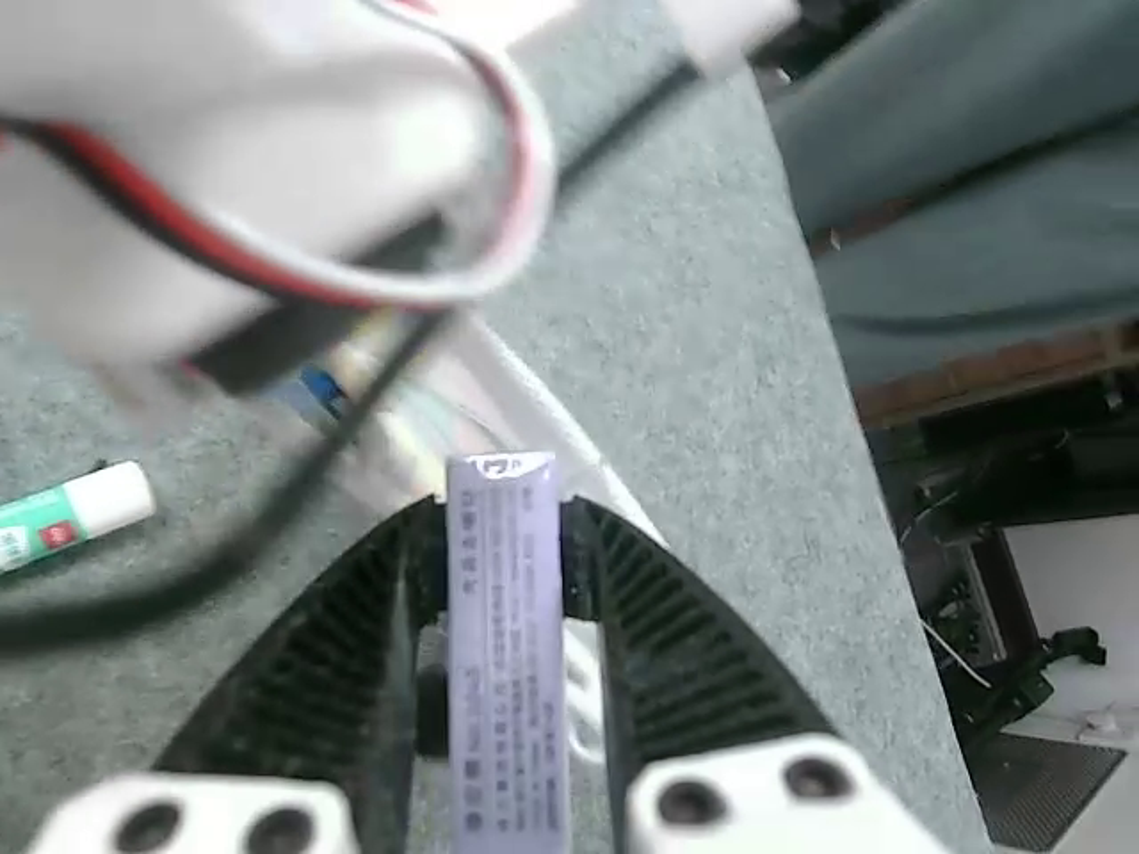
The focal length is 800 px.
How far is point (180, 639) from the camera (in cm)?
26.5
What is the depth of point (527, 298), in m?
0.368
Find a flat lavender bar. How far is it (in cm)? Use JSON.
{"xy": [502, 676], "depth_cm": 12.3}
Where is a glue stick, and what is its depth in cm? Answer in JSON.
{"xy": [54, 520], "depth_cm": 24.9}
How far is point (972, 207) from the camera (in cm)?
75.3
